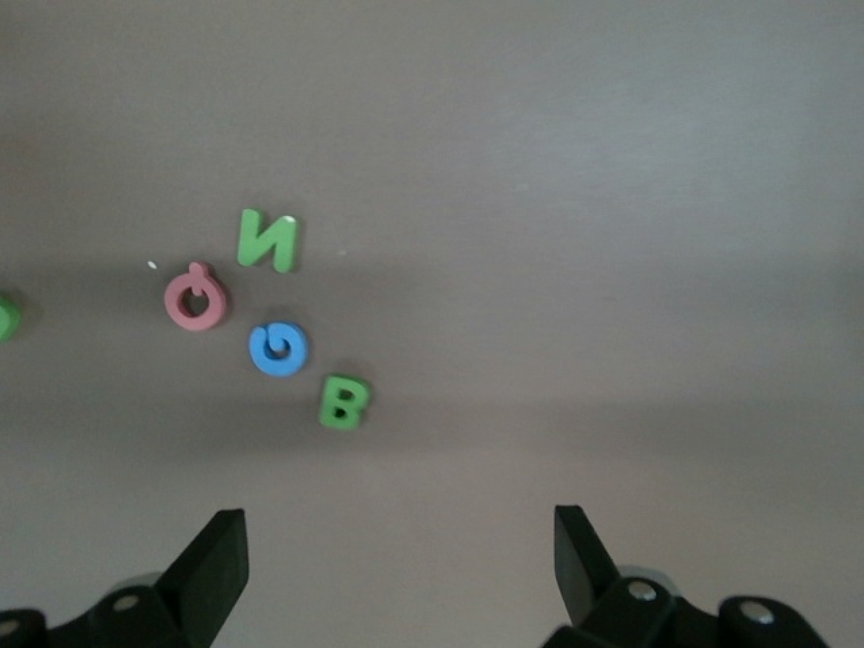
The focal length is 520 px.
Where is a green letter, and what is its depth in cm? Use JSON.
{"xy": [280, 236], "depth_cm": 28.3}
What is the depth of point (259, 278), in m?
0.30
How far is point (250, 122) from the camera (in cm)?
27.8
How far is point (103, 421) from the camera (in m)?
0.31
